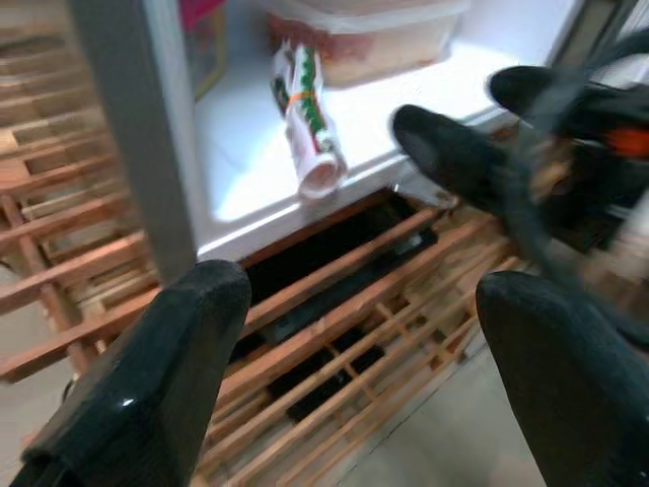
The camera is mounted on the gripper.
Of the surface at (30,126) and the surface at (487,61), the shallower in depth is the surface at (30,126).
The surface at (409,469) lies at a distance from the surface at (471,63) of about seventy-two centimetres.
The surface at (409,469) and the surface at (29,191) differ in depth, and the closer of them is the surface at (29,191).
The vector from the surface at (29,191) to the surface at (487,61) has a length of forty-one centimetres.
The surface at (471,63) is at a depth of forty centimetres.
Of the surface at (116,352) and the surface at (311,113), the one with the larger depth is the surface at (311,113).
